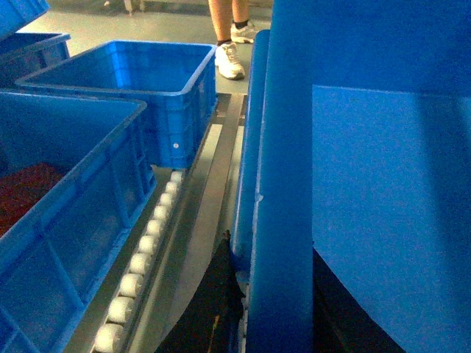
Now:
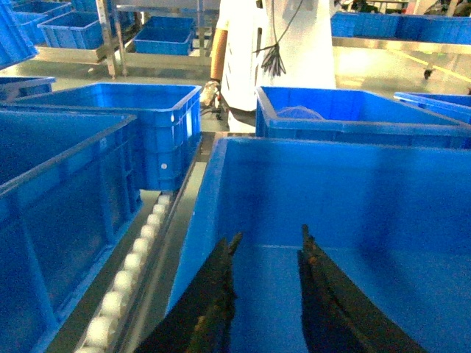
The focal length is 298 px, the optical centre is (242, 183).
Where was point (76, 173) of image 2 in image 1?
[90, 180]
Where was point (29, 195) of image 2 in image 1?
[51, 215]
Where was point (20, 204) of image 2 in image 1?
[44, 225]
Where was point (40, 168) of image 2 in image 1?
[58, 189]
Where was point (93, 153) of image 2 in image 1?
[106, 155]
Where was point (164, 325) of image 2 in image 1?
on the gripper
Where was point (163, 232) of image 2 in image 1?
[174, 214]
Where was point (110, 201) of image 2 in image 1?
[124, 191]
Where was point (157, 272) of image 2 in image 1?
[167, 253]
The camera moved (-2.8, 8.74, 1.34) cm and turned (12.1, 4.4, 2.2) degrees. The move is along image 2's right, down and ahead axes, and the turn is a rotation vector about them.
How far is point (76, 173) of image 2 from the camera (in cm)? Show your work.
Match in image 1: (90, 180)
Lens distortion: small
Without the rotation = (90, 180) rotated by (-12.1, -4.4, -2.2) degrees = (57, 252)
Parallax in y = 252 − 173 = 79 px
Pixels from centre = 252 − 183 = 69 px
Depth = (focal length × move down − pixels from centre × move ahead) ÷ parallax = (298 × 8.74 − 69 × 1.34) ÷ 79 = (2604.52 − 92.46) ÷ 79 = 2512.06 ÷ 79 = 31.8 cm
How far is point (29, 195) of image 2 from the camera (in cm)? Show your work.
Match in image 1: (51, 215)
Lens distortion: small
Without the rotation = (51, 215) rotated by (-12.1, -4.4, -2.2) degrees = (9, 294)
Parallax in y = 294 − 195 = 99 px
Pixels from centre = 294 − 183 = 111 px
Depth = (focal length × move down − pixels from centre × move ahead) ÷ parallax = (298 × 8.74 − 111 × 1.34) ÷ 99 = (2604.52 − 148.74) ÷ 99 = 2455.78 ÷ 99 = 24.8 cm
